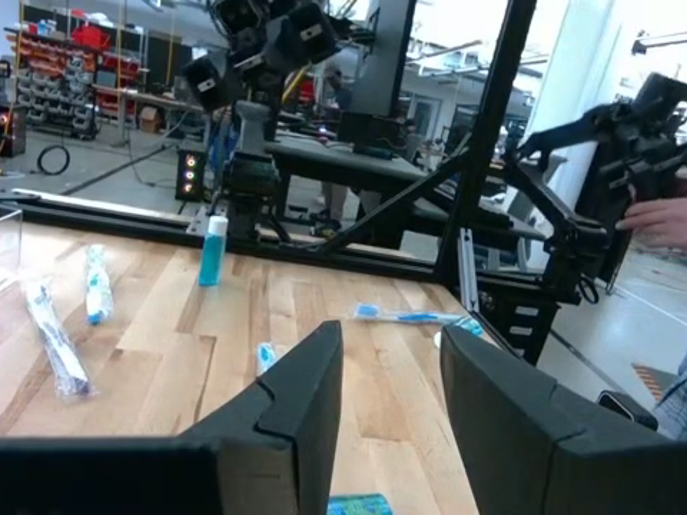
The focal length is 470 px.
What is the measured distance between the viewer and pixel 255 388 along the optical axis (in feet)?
0.24

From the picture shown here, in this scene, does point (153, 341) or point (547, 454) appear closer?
point (547, 454)

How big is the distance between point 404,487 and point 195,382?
0.554 feet

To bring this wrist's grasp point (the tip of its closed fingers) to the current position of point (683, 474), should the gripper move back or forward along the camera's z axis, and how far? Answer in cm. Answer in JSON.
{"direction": "back", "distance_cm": 7.1}

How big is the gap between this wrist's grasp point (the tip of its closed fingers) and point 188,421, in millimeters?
249

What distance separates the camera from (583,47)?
2973 millimetres

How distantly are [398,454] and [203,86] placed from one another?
46.0cm

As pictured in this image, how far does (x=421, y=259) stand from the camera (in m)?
0.71

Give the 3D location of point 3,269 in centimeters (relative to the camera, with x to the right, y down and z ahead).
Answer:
(-32.6, 1.2, 44.5)

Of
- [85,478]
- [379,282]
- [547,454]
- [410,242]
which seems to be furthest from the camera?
[410,242]

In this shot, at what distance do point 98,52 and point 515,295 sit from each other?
3.92 metres

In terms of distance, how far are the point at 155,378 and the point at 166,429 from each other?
0.182 feet

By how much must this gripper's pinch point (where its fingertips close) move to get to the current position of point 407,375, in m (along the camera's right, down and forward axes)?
(0.045, 0.085, 0.301)

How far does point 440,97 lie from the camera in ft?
11.47

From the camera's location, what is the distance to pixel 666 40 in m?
3.45

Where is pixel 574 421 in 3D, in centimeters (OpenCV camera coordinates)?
(3.1, 2.2, 6.2)

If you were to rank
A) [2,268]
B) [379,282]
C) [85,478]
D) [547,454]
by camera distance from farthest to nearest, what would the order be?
[379,282] > [2,268] > [547,454] > [85,478]

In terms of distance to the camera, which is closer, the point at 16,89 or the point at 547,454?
the point at 547,454

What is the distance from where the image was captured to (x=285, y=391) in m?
0.07

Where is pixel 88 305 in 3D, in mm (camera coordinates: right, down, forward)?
(-223, 42, 405)

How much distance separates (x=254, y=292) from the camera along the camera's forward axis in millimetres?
500

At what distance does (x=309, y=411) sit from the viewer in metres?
0.07

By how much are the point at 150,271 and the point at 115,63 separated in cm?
385.1

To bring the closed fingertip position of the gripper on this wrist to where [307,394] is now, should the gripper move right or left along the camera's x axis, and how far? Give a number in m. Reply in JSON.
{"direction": "left", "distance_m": 0.017}

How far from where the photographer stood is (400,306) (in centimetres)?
53.9

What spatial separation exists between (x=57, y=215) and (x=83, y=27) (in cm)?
377.1
